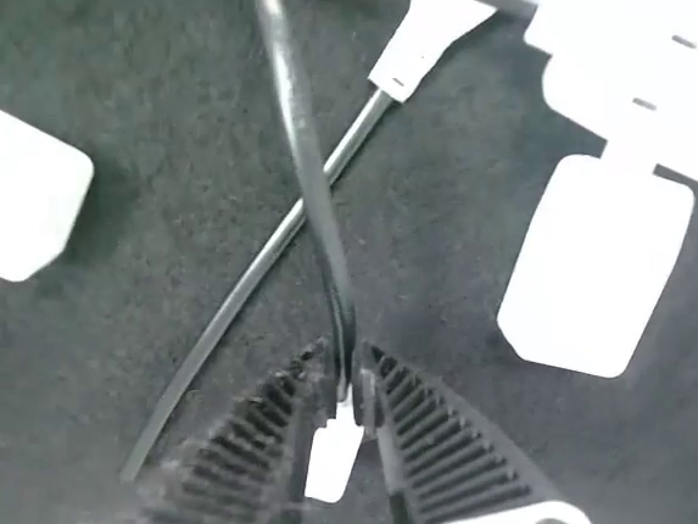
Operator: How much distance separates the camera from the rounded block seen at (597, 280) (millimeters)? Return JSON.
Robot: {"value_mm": 145}
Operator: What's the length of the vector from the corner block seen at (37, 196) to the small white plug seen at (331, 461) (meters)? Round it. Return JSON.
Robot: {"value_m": 0.11}
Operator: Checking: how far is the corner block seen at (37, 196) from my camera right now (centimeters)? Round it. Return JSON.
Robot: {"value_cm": 13}
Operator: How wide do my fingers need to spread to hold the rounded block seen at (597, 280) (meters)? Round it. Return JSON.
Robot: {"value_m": 0.04}
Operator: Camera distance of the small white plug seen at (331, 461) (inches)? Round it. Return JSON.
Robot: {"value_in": 7}
